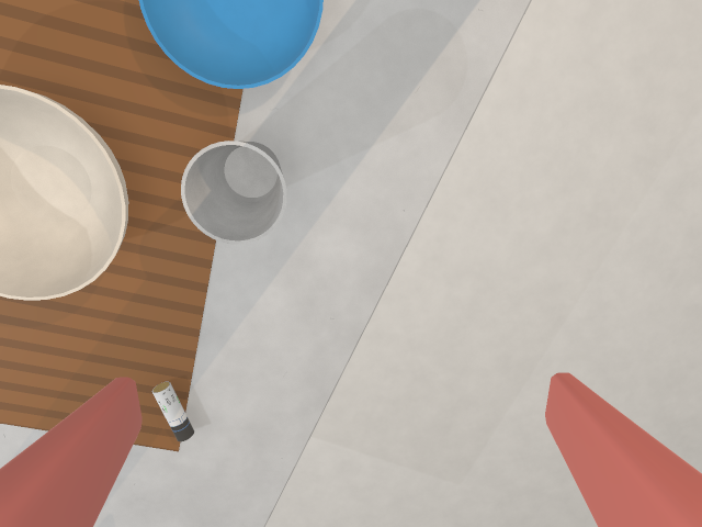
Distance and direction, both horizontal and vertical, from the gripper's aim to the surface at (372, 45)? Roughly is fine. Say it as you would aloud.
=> three centimetres to the right / ten centimetres up
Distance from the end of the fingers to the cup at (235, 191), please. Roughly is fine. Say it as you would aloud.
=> forty-one centimetres
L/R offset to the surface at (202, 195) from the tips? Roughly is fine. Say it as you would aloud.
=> twelve centimetres to the left
